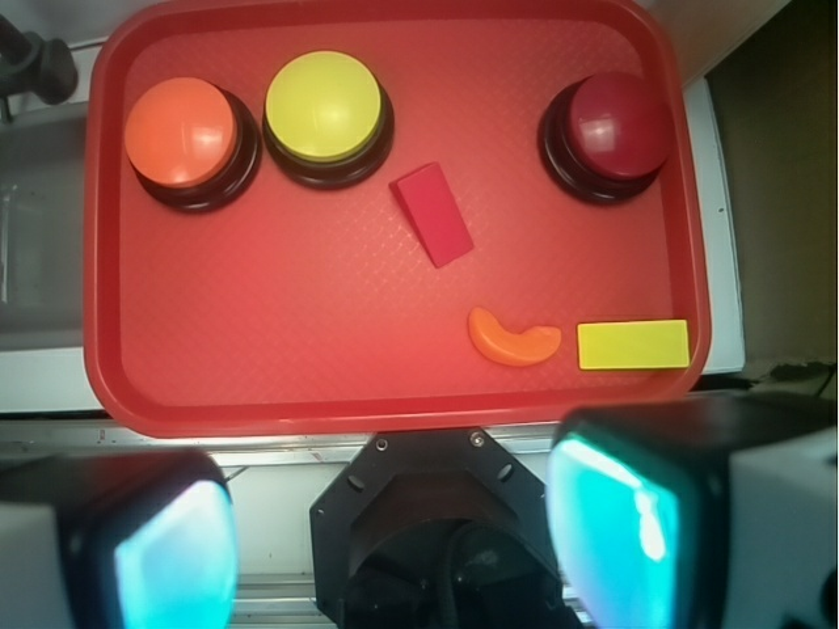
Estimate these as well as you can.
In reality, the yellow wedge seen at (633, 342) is 31 mm wide.
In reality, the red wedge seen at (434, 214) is 33 mm wide.
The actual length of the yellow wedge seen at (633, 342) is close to 74 mm.
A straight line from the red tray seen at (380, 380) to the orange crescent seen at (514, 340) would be 91 mm long.
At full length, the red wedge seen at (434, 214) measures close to 62 mm.
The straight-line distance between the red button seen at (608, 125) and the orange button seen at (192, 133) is 257 mm.
